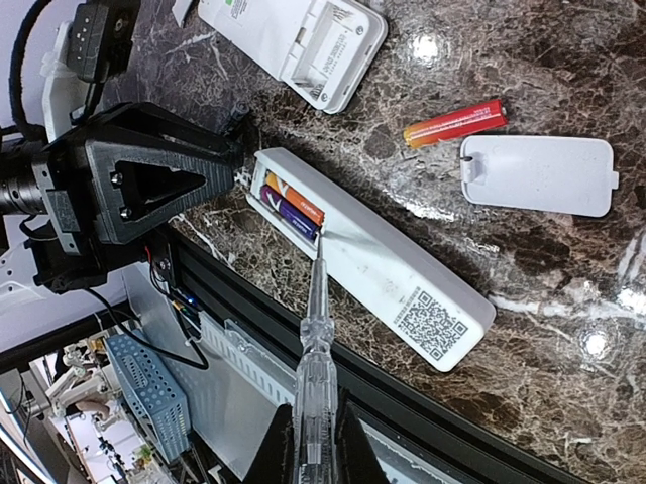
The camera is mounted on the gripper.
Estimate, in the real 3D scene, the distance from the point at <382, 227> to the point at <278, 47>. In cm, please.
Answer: 10.4 centimetres
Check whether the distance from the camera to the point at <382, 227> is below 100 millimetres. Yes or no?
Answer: no
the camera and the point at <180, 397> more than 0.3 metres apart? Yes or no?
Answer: yes
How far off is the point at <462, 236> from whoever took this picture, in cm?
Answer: 14.0 centimetres
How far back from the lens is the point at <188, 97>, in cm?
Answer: 25.8 centimetres
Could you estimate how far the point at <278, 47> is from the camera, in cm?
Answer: 15.5 centimetres
